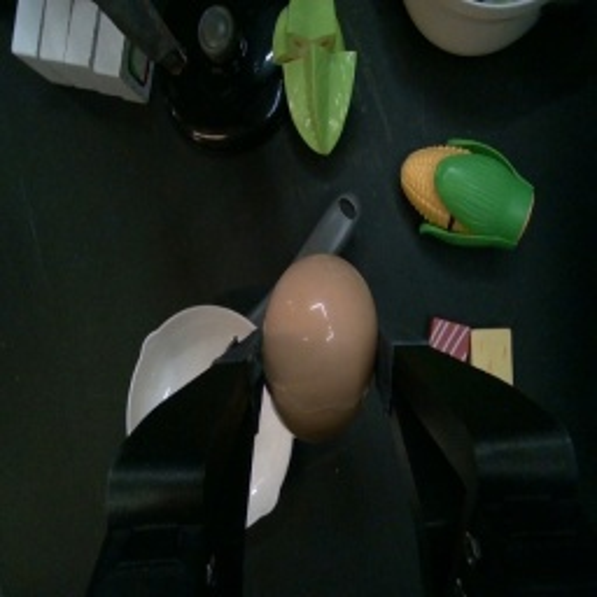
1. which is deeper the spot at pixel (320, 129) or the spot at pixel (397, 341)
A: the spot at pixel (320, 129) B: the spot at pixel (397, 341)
A: the spot at pixel (320, 129)
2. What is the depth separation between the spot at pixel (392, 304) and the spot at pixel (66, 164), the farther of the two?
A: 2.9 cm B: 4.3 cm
B: 4.3 cm
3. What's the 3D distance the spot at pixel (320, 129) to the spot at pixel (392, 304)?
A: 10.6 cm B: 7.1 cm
A: 10.6 cm
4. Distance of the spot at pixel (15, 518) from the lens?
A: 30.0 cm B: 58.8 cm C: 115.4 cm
A: 30.0 cm
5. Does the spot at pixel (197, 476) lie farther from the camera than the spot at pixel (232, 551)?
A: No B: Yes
A: No
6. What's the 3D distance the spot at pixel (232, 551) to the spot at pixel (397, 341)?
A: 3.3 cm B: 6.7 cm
B: 6.7 cm
